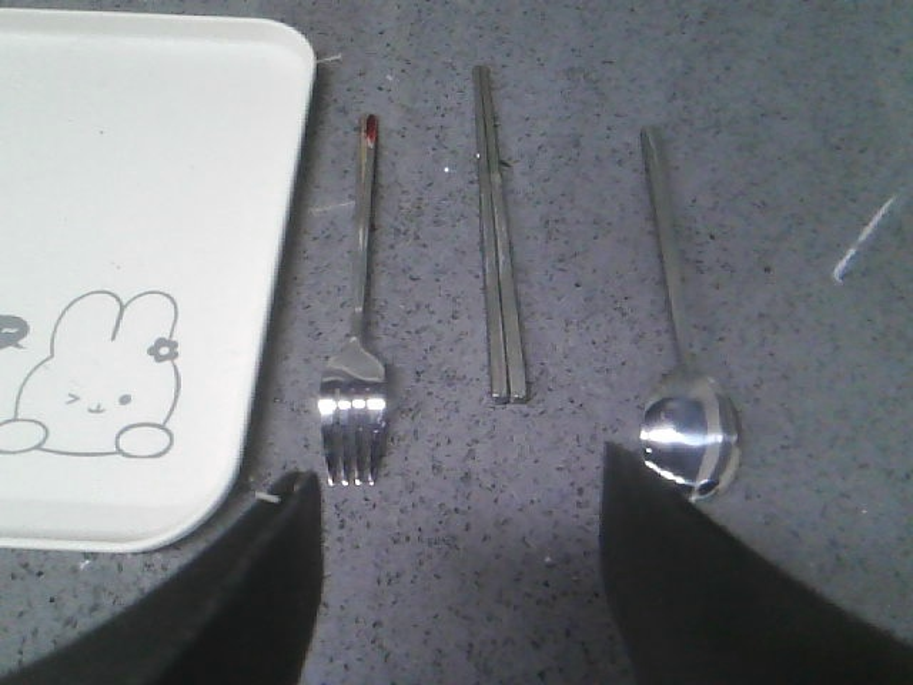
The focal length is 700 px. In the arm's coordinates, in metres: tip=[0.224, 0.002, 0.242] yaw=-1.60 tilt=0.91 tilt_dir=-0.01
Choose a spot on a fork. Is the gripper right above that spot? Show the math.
Fork: at (353, 381)
Going straight down, the gripper lands at: (482, 637)
Error right in the image: about -0.048 m
Error up in the image: about 0.090 m
Image right, in the arm's axes = (cos(yaw), sin(yaw)) = (cos(-1.60), sin(-1.60)) = (-0.029, -1.000)
Image up, in the arm's axes = (-sin(yaw), cos(yaw)) = (1.000, -0.029)
Move = error right * image right + error up * image up = -0.048 * (-0.029, -1.000) + 0.090 * (1.000, -0.029) = (0.091, 0.045) m
New position = tip + move = (0.224, 0.002) + (0.091, 0.045) = (0.315, 0.047) m
Length of the move = sqrt(0.091^2 + 0.045^2) = 0.102 m
Lined up (within 0.02 m)? 0.102 >= 0.02, so no
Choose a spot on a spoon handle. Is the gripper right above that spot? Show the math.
Spoon handle: at (651, 146)
Going straight down, the gripper lands at: (482, 637)
Error right in the image: about 0.088 m
Error up in the image: about 0.217 m
Image right, in the arm's axes = (cos(yaw), sin(yaw)) = (cos(-1.60), sin(-1.60)) = (-0.029, -1.000)
Image up, in the arm's axes = (-sin(yaw), cos(yaw)) = (1.000, -0.029)
Move = error right * image right + error up * image up = 0.088 * (-0.029, -1.000) + 0.217 * (1.000, -0.029) = (0.214, -0.094) m
New position = tip + move = (0.224, 0.002) + (0.214, -0.094) = (0.438, -0.092) m
Length of the move = sqrt(0.214^2 + (-0.094)^2) = 0.234 m
Lined up (within 0.02 m)? 0.234 >= 0.02, so no
